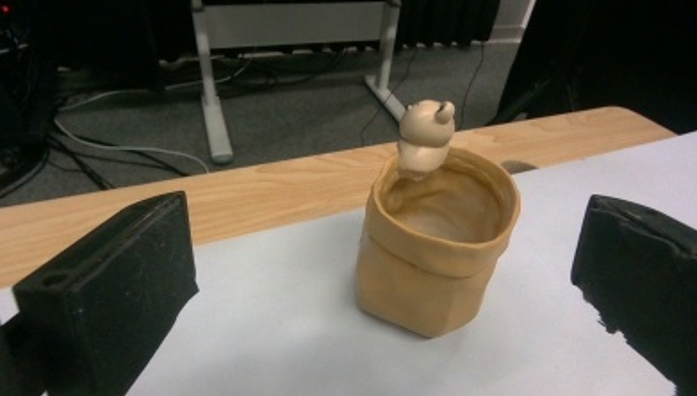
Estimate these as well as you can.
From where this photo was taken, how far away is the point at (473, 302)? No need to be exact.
The distance between the lens and the point at (473, 302) is 0.2 m.
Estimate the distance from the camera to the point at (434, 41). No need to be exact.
The point at (434, 41) is at a depth of 2.2 m.
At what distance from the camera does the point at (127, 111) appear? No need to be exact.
The point at (127, 111) lies at roughly 1.6 m from the camera.
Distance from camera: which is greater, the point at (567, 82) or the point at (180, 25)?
When the point at (567, 82) and the point at (180, 25) are compared by camera distance, the farther is the point at (180, 25).
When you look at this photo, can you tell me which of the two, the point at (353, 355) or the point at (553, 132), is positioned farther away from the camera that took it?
Of the pair the point at (353, 355) and the point at (553, 132), the one farther out is the point at (553, 132).
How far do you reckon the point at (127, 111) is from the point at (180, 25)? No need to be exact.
A straight line from the point at (127, 111) to the point at (180, 25) would be 0.4 m long.
